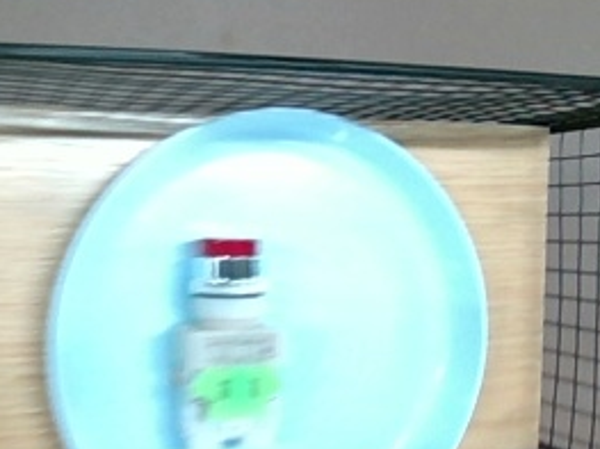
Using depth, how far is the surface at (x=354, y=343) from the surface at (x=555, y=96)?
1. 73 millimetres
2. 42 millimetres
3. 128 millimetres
3.
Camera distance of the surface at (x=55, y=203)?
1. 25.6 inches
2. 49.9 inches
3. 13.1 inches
3.
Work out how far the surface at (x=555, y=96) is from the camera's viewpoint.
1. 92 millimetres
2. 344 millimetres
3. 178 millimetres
2.
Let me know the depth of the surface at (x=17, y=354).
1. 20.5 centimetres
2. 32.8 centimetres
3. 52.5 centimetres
2.
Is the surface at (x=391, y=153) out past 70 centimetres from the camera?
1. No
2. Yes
1.
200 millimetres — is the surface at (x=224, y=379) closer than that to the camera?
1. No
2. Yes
1.
